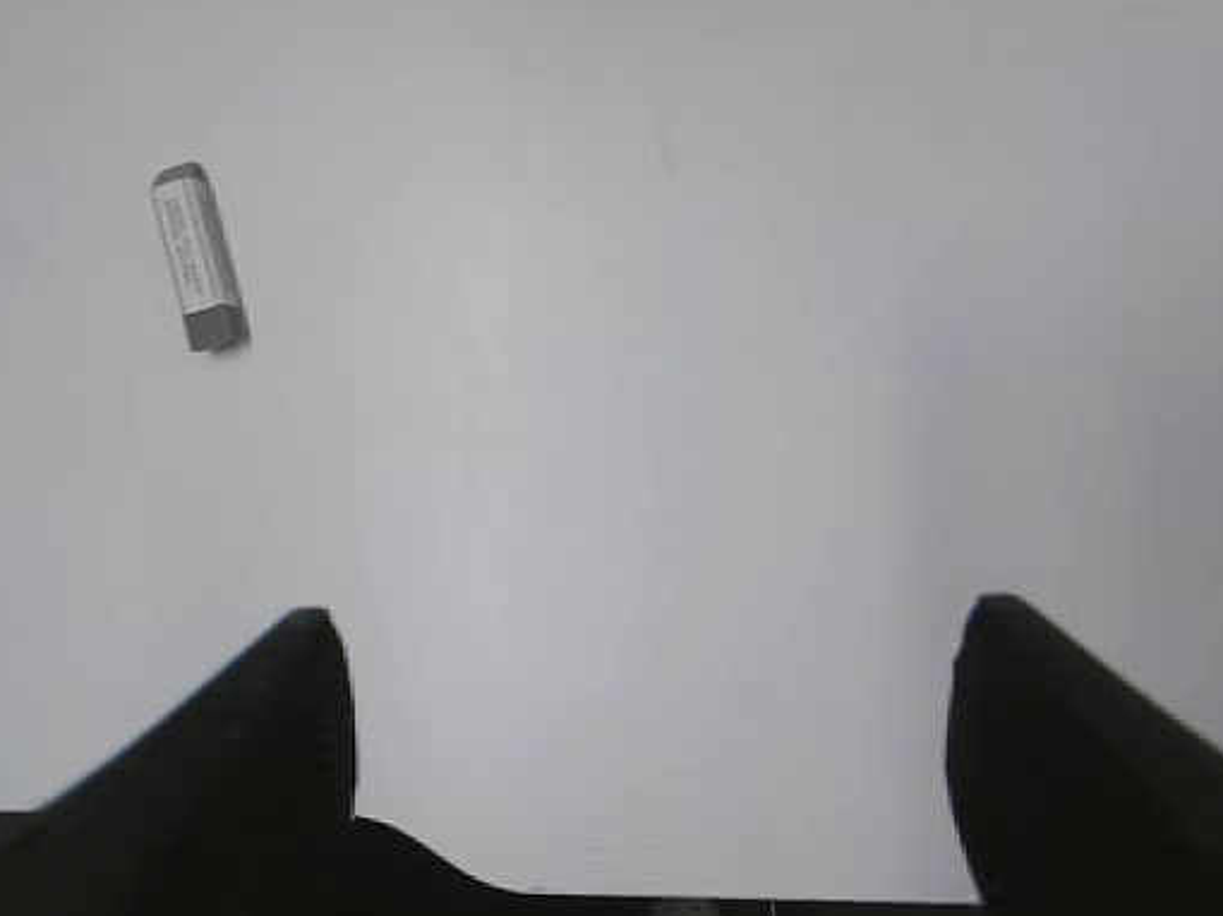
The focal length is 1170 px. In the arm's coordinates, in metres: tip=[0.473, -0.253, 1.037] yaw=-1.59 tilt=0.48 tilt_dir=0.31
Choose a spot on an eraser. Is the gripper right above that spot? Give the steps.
Eraser: pixel (195, 243)
Going straight down, the gripper lands at: (775, 549)
Gap right in the picture: about -0.188 m
Gap up in the picture: about 0.101 m
Picture right, in the arm's axes = (cos(yaw), sin(yaw)) = (cos(-1.59), sin(-1.59)) = (-0.019, -1.000)
Picture up, in the arm's axes = (-sin(yaw), cos(yaw)) = (1.000, -0.019)
Move = gap right * picture right + gap up * picture up = -0.188 * (-0.019, -1.000) + 0.101 * (1.000, -0.019) = (0.105, 0.186) m
Goal = tip + move = (0.473, -0.253) + (0.105, 0.186) = (0.578, -0.067) m
Length of the move = sqrt(0.105^2 + 0.186^2) = 0.214 m
Lined up (within 0.02 m)? 0.214 >= 0.02, so no
